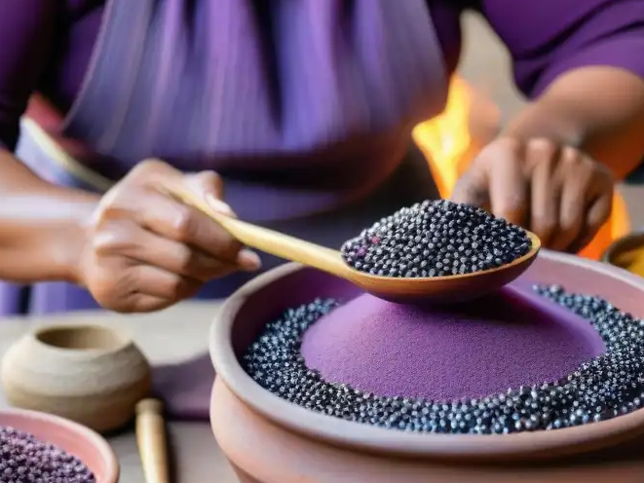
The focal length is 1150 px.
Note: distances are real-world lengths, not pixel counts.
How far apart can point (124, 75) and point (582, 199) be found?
0.48 metres

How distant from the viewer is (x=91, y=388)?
0.88 metres

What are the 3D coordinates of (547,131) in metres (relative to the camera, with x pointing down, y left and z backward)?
(-0.11, -0.22, -1.13)

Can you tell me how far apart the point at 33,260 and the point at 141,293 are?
0.15 metres

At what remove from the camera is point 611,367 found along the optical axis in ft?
2.36

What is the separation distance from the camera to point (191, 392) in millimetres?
945

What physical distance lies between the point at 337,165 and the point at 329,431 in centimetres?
66

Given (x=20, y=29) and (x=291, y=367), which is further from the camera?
(x=20, y=29)

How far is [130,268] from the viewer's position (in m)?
0.94

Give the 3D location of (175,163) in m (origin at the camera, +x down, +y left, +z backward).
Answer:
(-0.08, 0.15, -1.21)

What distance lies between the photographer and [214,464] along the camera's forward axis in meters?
0.86

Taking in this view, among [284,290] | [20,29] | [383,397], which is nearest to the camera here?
[383,397]

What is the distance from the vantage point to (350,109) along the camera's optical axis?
1201 mm

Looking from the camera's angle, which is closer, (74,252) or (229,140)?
(74,252)

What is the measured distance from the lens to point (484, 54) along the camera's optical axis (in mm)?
3348

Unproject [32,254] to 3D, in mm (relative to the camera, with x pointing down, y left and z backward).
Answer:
(12, 256, -1037)

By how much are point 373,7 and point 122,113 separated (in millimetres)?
285

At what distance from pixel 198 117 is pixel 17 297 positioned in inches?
14.5

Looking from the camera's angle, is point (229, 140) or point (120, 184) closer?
point (120, 184)

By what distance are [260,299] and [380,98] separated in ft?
1.44

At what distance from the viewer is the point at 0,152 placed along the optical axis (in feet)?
3.61

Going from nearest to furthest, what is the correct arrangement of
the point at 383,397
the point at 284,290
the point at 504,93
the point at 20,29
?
the point at 383,397 → the point at 284,290 → the point at 20,29 → the point at 504,93

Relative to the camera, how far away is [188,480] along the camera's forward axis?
84 cm
